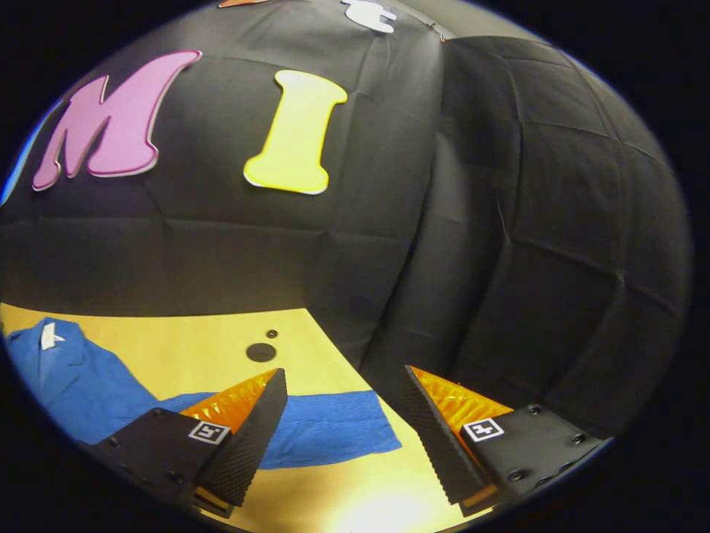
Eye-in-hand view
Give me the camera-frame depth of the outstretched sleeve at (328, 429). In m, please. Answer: 0.227 m
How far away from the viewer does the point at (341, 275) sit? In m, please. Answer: 0.568 m
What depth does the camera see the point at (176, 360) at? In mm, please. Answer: 267 mm
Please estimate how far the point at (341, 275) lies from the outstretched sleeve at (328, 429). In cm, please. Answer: 39.9 cm
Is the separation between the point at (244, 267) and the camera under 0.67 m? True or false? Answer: True
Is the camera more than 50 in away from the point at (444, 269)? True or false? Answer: False
